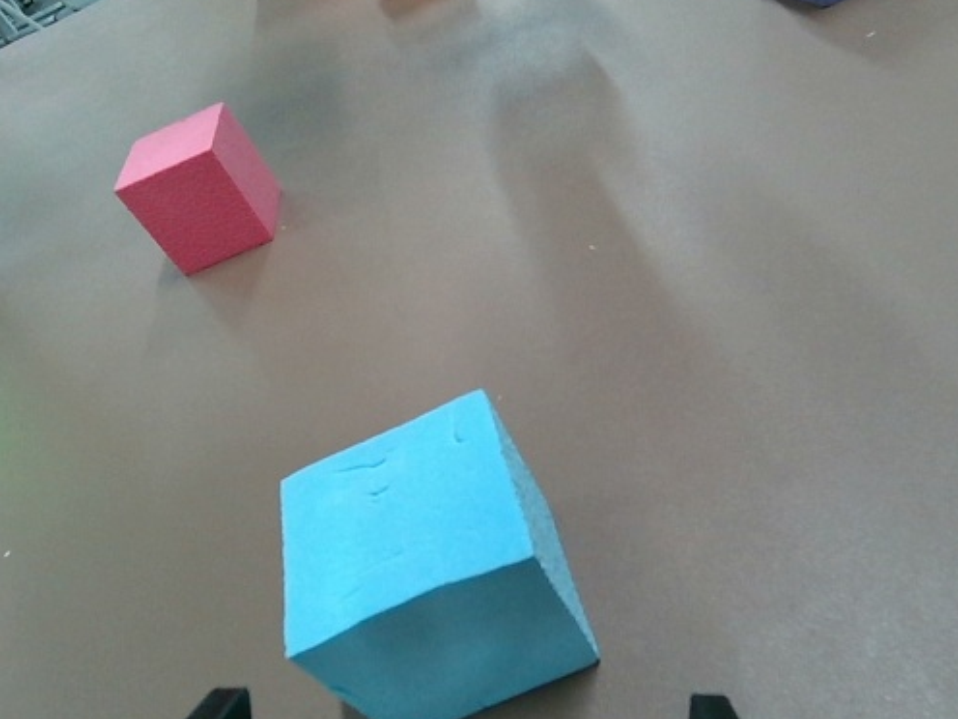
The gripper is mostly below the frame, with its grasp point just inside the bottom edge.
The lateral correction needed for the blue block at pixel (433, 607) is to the left.
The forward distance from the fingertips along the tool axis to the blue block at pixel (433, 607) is 1.6 cm.
